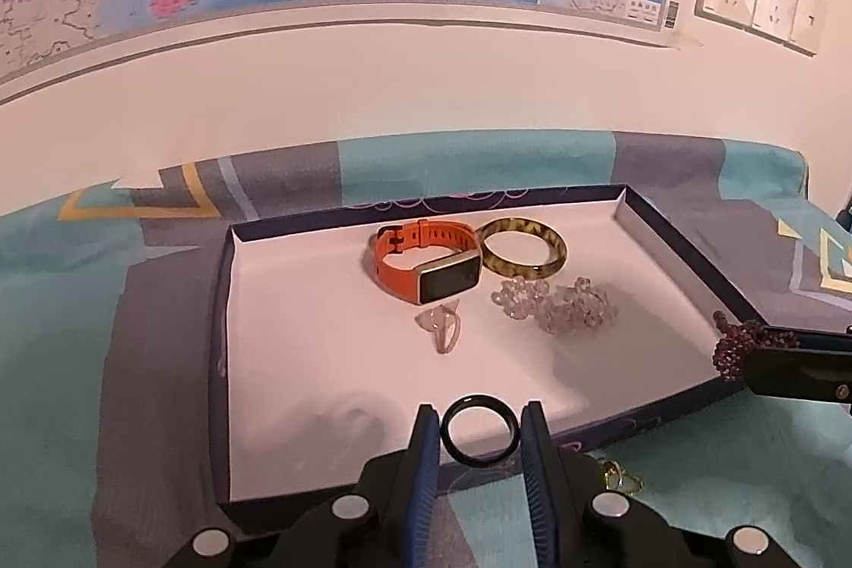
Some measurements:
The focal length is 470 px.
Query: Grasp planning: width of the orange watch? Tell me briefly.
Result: 6.3 centimetres
